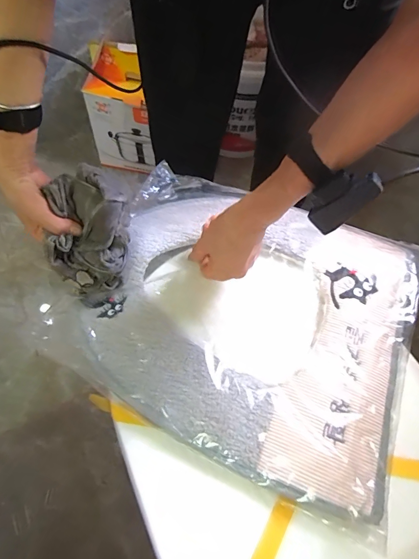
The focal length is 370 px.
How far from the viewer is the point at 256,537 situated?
0.371 meters

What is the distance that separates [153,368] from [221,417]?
0.292ft

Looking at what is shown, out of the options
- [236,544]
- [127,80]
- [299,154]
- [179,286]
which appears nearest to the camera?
[236,544]

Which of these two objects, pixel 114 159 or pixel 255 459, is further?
pixel 114 159

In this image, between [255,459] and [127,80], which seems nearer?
[255,459]

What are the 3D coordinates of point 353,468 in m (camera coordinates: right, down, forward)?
(0.141, 0.184, 0.383)

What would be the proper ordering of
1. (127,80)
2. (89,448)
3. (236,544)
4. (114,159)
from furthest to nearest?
(114,159), (127,80), (89,448), (236,544)

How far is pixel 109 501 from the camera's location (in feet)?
2.700

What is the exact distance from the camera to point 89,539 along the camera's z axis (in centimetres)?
78.5

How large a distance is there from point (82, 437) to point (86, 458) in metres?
0.044

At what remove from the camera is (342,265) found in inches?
19.98

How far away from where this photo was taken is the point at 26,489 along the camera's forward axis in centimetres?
80.1

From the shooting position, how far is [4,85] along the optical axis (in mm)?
378

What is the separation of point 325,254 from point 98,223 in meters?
0.304

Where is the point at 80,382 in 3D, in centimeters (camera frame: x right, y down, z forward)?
(-30.9, 24.4, 89.1)

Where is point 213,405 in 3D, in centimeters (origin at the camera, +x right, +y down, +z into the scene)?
(0.4, 13.1, 40.0)

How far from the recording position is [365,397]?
1.368ft

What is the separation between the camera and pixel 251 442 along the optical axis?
39.1 cm

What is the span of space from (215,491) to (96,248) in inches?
11.48

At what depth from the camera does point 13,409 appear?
86.5 centimetres

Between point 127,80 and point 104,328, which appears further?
point 127,80

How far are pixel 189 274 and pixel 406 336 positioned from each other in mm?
275

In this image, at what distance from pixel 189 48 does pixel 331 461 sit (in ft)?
1.768
